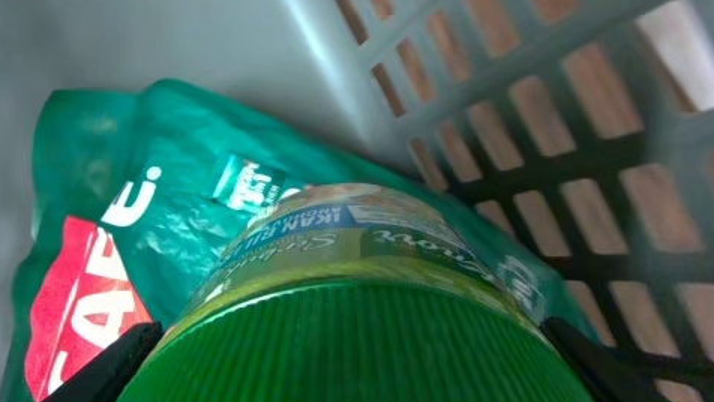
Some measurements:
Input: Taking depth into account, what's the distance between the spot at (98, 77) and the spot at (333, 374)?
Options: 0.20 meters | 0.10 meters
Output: 0.20 meters
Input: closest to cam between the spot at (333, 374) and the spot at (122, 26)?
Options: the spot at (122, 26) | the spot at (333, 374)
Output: the spot at (333, 374)
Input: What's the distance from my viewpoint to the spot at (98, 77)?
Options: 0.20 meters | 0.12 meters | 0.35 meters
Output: 0.20 meters
